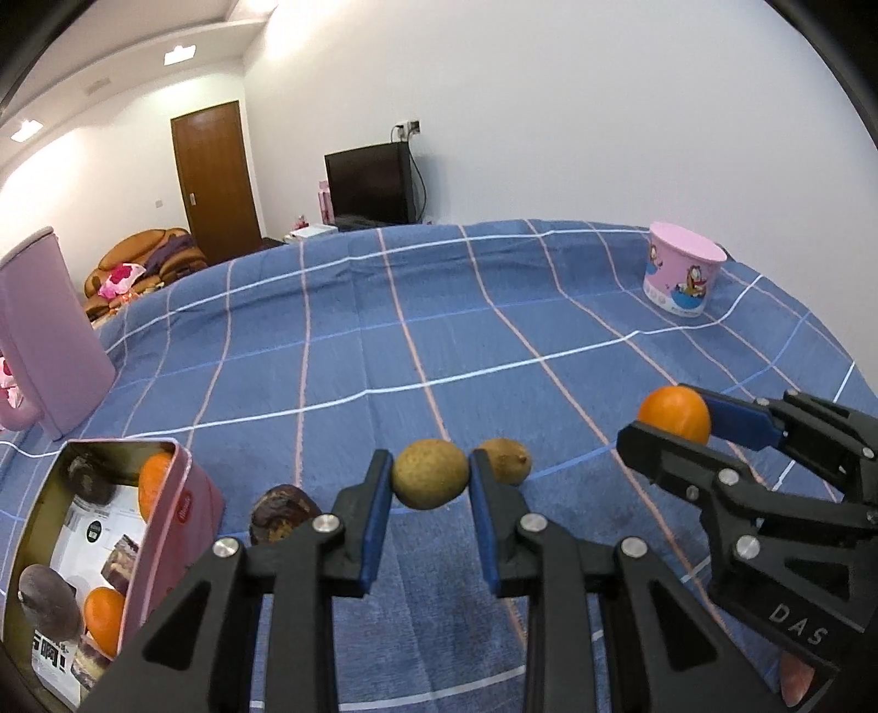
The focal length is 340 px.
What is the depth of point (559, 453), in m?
0.178
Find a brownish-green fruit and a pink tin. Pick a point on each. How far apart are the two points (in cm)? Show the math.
Brownish-green fruit: pixel (431, 471), depth: about 10.5 cm
Pink tin: pixel (684, 263), depth: about 26.4 cm
Difference across the image: about 30.7 cm
Depth difference = 26.4 - 10.5 = 15.9 cm
Distance = sqrt(difference across the image^2 + depth difference^2) = sqrt(30.7^2 + 15.9^2) = 34.6 cm
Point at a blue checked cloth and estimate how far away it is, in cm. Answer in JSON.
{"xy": [288, 362], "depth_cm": 26.5}
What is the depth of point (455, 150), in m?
1.229
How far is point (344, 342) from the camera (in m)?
0.282
